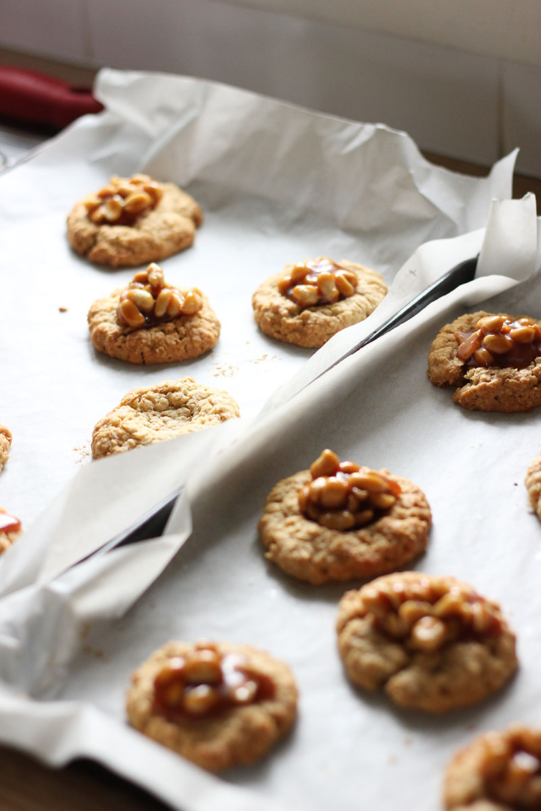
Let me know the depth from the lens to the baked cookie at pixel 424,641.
About 46.7 cm from the camera.

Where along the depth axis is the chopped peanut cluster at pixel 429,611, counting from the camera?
Depth: 47.5 cm.

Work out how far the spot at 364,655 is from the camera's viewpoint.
Its depth is about 47.1 cm.

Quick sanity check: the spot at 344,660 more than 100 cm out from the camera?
no

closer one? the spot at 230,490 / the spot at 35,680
The spot at 35,680 sits closer.

